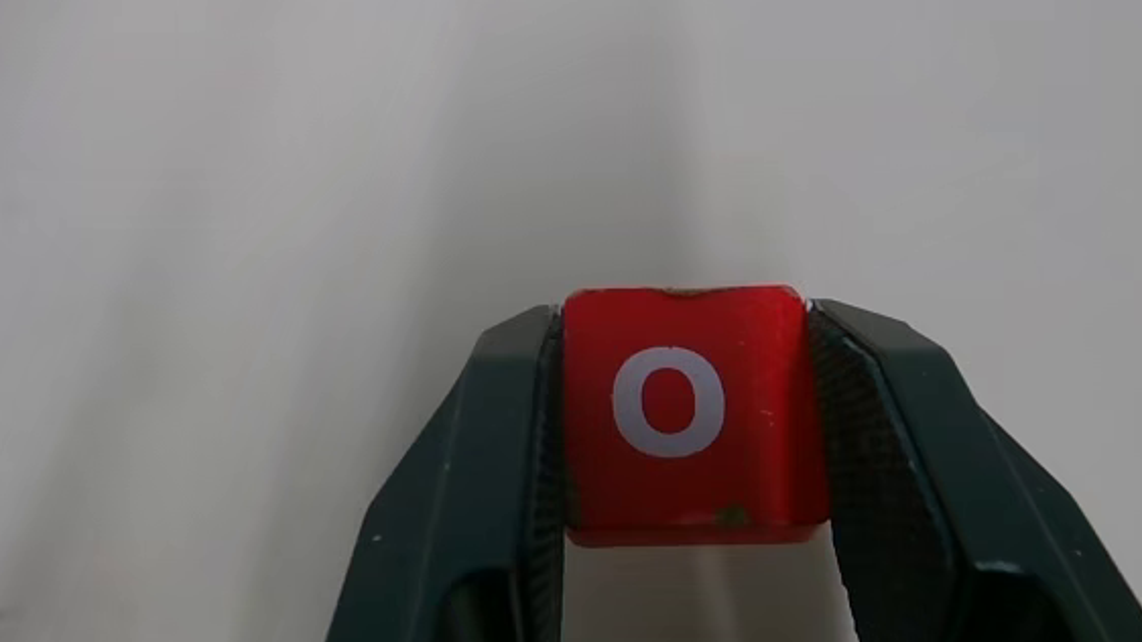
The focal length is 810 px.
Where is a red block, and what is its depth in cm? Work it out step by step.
Pixel: (691, 429)
Edge pixels: (692, 293), (697, 541)
Size in pixels = √((697 - 692)² + (541 - 293)²) = 248 px
Real size ≈ 2.8 cm
Distance from the camera = focal length × real size / size in pixels = 810 × 2.8 / 248 = 9.1 cm
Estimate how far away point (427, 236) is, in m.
0.145
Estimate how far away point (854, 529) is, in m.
0.079
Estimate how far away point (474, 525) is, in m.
0.061
